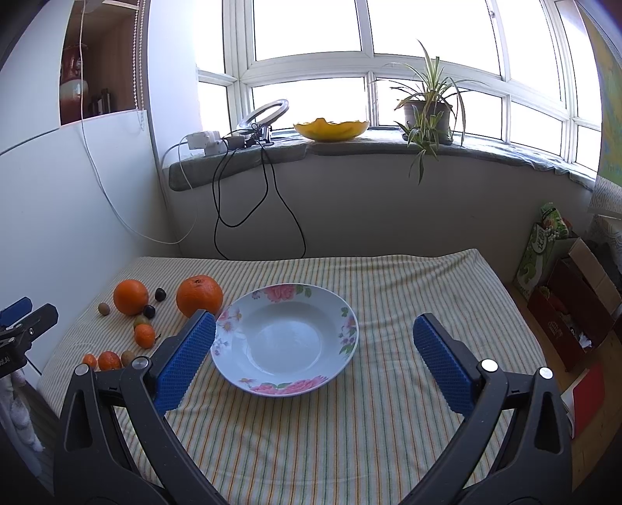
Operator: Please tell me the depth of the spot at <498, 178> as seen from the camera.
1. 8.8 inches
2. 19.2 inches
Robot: 2
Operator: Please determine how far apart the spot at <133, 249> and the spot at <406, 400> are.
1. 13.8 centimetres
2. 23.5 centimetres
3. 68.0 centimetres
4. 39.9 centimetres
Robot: 3
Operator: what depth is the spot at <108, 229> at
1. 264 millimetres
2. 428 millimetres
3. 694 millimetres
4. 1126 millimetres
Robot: 2
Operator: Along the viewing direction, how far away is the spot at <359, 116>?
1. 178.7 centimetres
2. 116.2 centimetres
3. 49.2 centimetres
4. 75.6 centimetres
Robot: 2
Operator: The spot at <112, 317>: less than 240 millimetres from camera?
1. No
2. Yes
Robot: 1
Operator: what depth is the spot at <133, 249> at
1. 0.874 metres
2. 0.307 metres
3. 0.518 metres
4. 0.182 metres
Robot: 3
